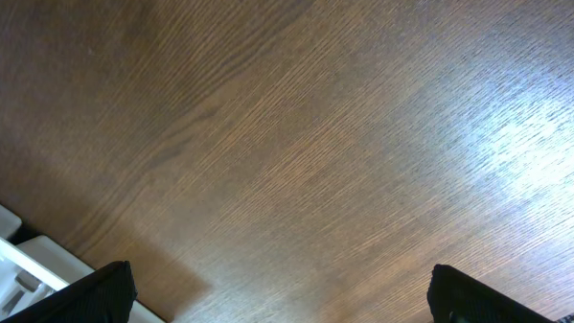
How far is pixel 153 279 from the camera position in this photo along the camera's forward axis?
1.123 feet

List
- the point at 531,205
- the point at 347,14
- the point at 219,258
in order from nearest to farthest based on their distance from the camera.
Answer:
1. the point at 347,14
2. the point at 531,205
3. the point at 219,258

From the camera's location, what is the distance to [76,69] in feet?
0.85

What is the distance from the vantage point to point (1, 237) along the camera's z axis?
29.7 cm

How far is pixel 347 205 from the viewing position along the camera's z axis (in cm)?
28.5

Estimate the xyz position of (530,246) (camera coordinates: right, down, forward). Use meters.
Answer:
(0.221, 0.078, 0.285)

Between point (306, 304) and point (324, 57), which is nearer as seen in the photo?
point (324, 57)

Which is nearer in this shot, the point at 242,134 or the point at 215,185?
the point at 242,134

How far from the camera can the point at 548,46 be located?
0.22 m

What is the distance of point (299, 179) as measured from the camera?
0.28 metres

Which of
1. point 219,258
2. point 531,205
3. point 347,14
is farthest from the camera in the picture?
point 219,258

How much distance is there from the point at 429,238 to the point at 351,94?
6.11 inches

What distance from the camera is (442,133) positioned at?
0.828 ft

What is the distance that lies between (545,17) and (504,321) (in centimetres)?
23.9

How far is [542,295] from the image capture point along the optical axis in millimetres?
304

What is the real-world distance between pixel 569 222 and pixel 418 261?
12.8 centimetres

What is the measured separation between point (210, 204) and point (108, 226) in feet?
0.39

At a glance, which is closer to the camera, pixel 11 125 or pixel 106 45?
pixel 106 45

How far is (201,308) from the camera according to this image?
35.3cm

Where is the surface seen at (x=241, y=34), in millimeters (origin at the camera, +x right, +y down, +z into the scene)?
(-34, -97, 236)

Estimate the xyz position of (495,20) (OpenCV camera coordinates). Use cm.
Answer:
(14.5, -9.8, 21.9)

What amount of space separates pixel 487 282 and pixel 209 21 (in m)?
0.34

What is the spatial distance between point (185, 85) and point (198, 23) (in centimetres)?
5.0
